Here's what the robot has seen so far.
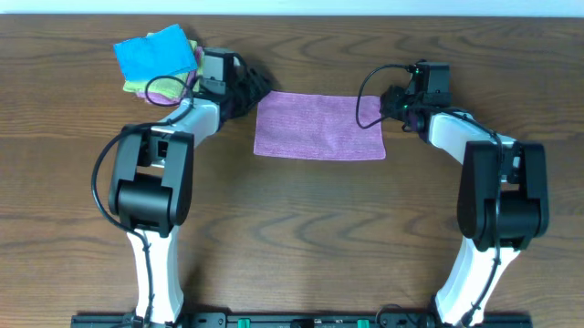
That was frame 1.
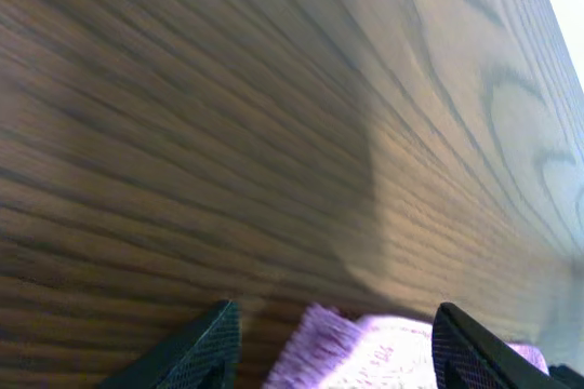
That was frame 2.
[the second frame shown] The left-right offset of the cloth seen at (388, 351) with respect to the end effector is 0.025 m right.
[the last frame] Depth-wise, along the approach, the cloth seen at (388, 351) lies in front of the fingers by 0.032 m.
